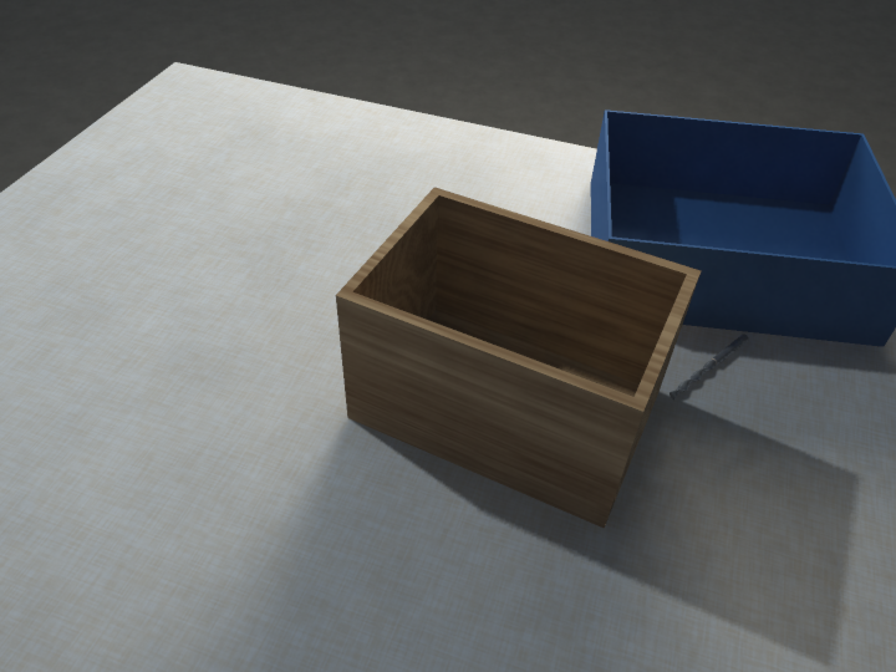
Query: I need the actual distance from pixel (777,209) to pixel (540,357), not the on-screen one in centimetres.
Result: approx. 26.0 centimeters
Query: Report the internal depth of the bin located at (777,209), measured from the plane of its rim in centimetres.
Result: approx. 6.2 centimeters
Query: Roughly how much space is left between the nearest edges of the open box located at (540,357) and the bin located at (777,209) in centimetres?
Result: approx. 4.5 centimeters
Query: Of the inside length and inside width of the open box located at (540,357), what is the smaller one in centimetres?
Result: approx. 9.3 centimeters
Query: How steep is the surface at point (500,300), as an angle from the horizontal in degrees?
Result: approx. 90 degrees
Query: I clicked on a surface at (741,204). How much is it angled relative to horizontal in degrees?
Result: approx. 0 degrees
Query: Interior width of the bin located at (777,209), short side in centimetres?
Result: approx. 15.3 centimeters
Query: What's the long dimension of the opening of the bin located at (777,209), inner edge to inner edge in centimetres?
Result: approx. 18.4 centimeters
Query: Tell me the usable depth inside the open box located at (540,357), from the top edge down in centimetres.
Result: approx. 8.9 centimeters
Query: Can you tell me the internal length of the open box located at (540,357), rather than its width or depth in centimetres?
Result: approx. 14.2 centimeters
